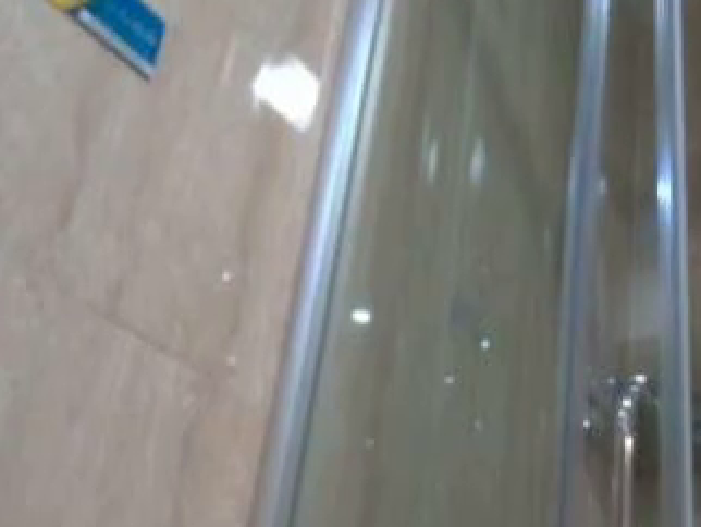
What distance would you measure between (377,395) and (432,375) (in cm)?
7.7

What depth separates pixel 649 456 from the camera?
0.51 meters

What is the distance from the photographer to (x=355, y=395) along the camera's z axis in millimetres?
787

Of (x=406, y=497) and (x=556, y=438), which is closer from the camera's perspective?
(x=556, y=438)

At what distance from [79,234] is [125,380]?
0.12m

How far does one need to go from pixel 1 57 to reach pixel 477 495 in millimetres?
543

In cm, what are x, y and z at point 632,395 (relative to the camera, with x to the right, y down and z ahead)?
(22.0, 7.6, 52.1)

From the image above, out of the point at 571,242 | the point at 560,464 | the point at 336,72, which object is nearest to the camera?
the point at 560,464

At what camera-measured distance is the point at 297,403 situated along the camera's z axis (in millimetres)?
833

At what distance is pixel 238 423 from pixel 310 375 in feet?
0.30

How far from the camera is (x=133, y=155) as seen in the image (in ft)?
2.62

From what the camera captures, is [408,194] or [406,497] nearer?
[406,497]

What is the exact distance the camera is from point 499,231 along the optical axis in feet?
2.38

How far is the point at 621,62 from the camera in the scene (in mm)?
675

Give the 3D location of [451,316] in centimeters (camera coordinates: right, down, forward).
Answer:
(10.7, 4.1, 72.6)

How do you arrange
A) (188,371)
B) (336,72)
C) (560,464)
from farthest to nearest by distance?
(336,72) > (188,371) > (560,464)

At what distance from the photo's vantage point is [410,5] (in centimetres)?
105.3

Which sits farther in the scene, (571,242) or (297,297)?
(297,297)

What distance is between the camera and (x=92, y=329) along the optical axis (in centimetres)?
73.0

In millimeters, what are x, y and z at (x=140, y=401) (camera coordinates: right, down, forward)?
(-210, 107, 746)

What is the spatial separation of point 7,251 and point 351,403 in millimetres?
348

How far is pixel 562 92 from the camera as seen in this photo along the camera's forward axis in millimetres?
713
